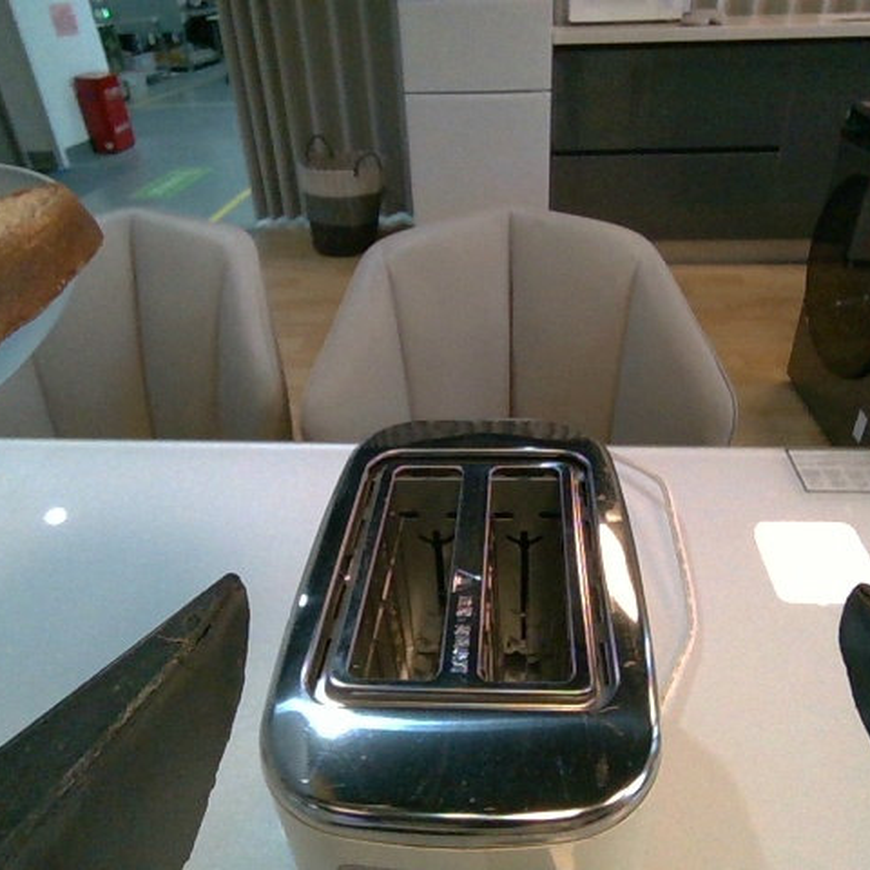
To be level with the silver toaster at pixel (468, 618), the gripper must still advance 154 mm.
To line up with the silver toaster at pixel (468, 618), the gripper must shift left.
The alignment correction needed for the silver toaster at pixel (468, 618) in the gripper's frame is 15 mm to the left and 150 mm down.
